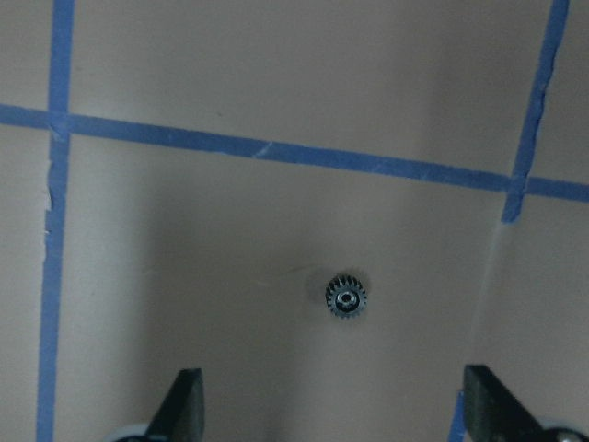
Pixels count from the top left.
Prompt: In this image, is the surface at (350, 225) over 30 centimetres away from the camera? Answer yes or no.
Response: No

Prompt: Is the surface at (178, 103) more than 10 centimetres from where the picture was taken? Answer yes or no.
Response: Yes

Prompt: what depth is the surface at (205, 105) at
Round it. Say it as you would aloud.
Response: Twenty-one centimetres

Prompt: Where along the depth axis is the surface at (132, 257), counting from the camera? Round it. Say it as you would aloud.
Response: Twenty-three centimetres

